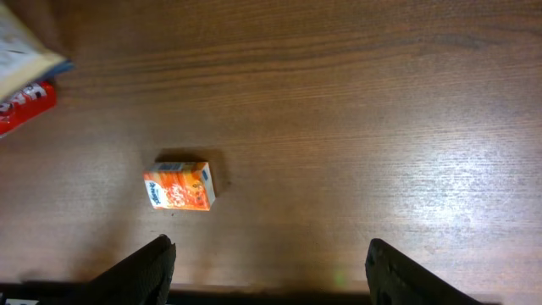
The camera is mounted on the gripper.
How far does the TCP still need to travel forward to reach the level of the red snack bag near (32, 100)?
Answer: 0.217 m
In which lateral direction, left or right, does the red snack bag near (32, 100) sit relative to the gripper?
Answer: Left
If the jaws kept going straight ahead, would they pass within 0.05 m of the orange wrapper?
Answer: Nope
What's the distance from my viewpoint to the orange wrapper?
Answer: 0.307 m
